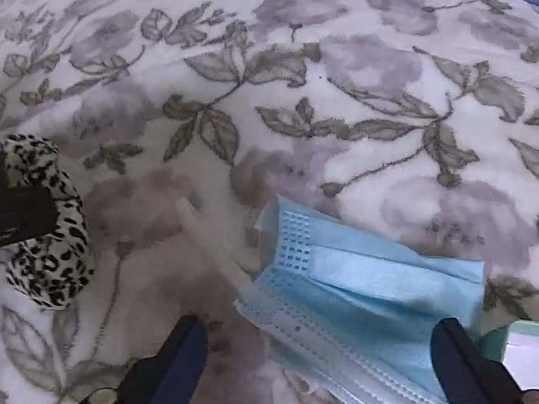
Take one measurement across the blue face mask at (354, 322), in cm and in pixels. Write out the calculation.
True size ≈ 5.7 cm
Edge pixels: (331, 393), (382, 238)
Apparent size = √((382 − 331)² + (393 − 238)²) = 163 px
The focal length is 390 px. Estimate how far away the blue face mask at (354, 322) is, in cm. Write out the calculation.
Distance from the camera = focal length × true size / apparent size = 390 × 5.7 / 163 = 13.6 cm
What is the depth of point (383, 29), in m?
0.241
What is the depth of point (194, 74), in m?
0.209
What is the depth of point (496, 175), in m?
0.185
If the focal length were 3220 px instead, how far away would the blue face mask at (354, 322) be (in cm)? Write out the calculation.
Distance from the camera = focal length × true size / apparent size = 3220 × 5.7 / 163 = 112.6 cm
